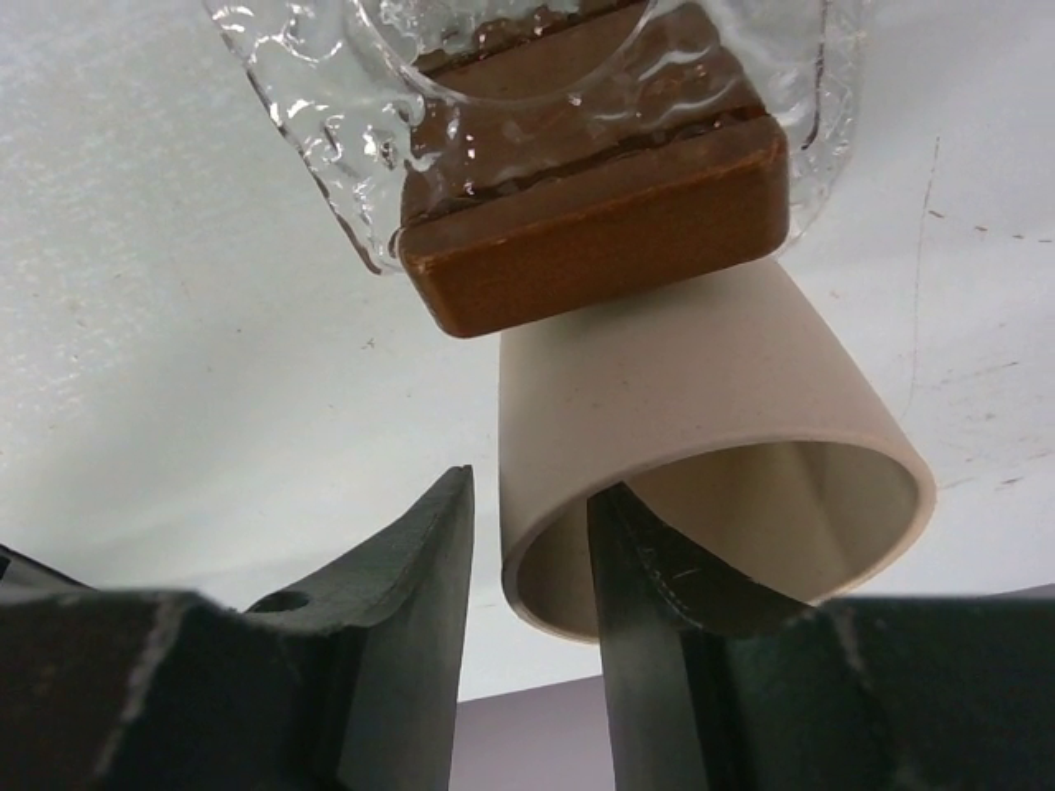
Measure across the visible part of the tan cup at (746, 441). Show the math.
True span ≈ 6.6 cm
Edge pixels: (499, 509), (883, 405)
Span in pixels = √((883 - 499)² + (509 - 405)²) = 398 px
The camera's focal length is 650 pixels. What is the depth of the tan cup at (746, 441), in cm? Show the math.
Distance from the camera = focal length · true span / span in pixels = 650 · 6.6 / 398 = 10.8 cm
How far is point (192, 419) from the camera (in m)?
0.24
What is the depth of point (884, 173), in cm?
18.3
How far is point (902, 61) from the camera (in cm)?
15.8
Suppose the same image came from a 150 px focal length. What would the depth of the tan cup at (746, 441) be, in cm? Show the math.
Distance from the camera = focal length · true span / span in pixels = 150 · 6.6 / 398 = 2.5 cm
